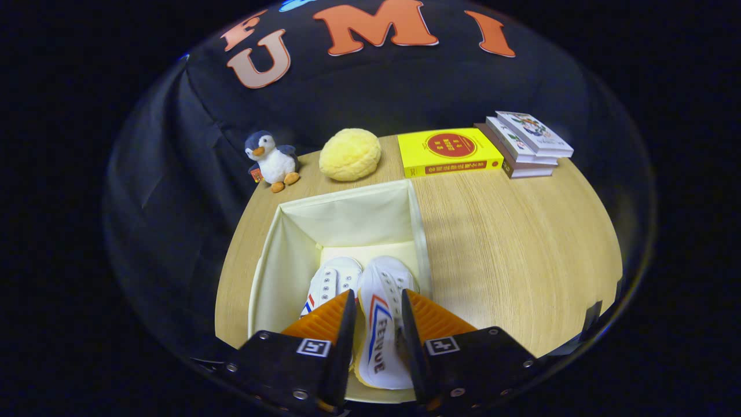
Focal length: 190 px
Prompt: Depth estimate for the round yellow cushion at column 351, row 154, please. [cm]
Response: Approximately 40.8 cm.

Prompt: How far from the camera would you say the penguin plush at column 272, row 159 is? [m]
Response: Approximately 0.468 m.

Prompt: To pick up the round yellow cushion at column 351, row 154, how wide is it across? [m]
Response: The round yellow cushion at column 351, row 154: about 0.149 m.

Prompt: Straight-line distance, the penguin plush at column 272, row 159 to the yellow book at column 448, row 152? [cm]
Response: 48.3 cm or so.

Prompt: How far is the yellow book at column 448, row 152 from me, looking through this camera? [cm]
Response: It's roughly 42.4 cm from the lens.

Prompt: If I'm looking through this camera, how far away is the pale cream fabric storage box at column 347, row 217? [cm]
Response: Its depth is about 25.9 cm.

